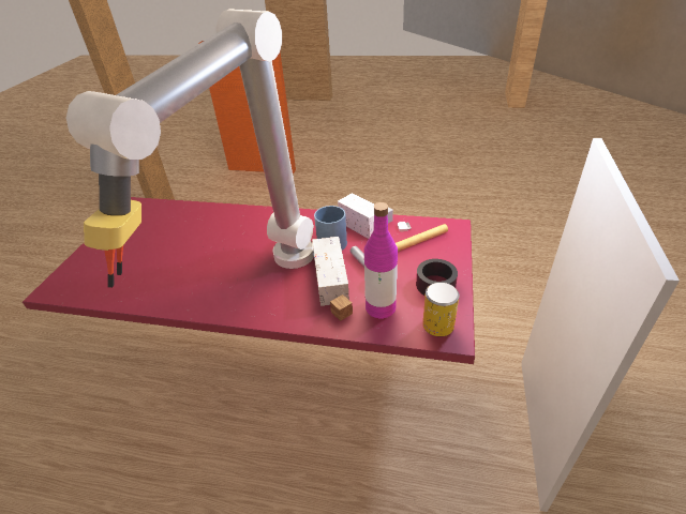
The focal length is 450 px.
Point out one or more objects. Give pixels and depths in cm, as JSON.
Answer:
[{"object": "can", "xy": [440, 308], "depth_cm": 98.2}, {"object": "cube", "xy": [341, 307], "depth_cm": 107.9}, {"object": "bottle", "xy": [381, 267], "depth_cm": 99.3}, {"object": "box", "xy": [358, 214], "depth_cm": 132.7}]

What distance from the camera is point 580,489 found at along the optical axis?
140.5 centimetres

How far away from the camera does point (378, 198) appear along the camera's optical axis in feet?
9.10

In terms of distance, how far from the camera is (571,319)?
1226 mm

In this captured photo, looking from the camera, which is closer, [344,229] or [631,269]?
[631,269]

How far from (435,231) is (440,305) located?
0.40 metres

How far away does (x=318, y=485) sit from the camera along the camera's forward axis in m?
1.46

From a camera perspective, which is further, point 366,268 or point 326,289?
point 326,289

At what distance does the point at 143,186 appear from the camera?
242.2 centimetres

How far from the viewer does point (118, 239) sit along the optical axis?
68.0 centimetres

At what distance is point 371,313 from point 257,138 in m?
0.49

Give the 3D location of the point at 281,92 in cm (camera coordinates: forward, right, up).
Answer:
(272.5, -37.4, 99.8)

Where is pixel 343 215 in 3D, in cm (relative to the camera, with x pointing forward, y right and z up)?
(129.4, 0.2, 11.9)

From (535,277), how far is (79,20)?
91.88 inches

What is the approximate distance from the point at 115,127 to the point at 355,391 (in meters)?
1.34

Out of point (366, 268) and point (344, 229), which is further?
point (344, 229)

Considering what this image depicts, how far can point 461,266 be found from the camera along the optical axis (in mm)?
1232

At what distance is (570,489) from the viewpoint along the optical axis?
140.6 centimetres
